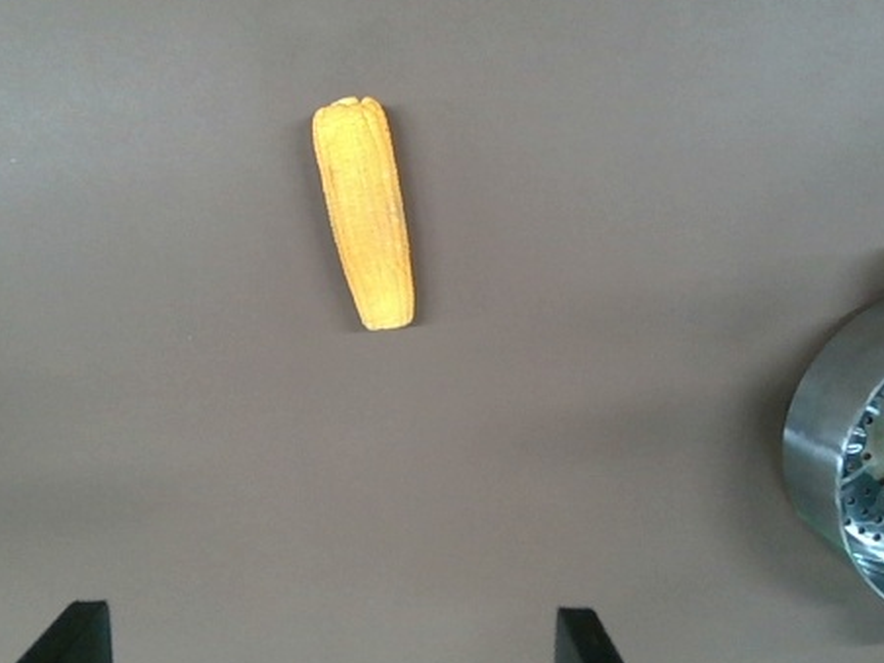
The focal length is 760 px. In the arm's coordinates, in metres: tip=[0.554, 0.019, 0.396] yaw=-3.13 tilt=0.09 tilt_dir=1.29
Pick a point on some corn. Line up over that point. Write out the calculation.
Corn: at (349, 130)
Where the gripper would land: (382, 327)
Offset right in the picture ≈ -0.019 m
Offset up in the picture ≈ 0.131 m
Picture right, in the arm's axes = (cos(yaw), sin(yaw)) = (cos(-3.13), sin(-3.13)) = (-1.000, -0.012)
Picture up, in the arm's axes = (-sin(yaw), cos(yaw)) = (0.012, -1.000)
Move = offset right × picture right + offset up × picture up = -0.019 × (-1.000, -0.012) + 0.131 × (0.012, -1.000) = (0.021, -0.131) m
Goal = tip + move = (0.554, 0.019) + (0.021, -0.131) = (0.575, -0.112) m
Distance to move = √(0.021² + (-0.131)²) = 0.133 m
Already lined up (within 0.02 m)? 0.133 ≥ 0.02, so no
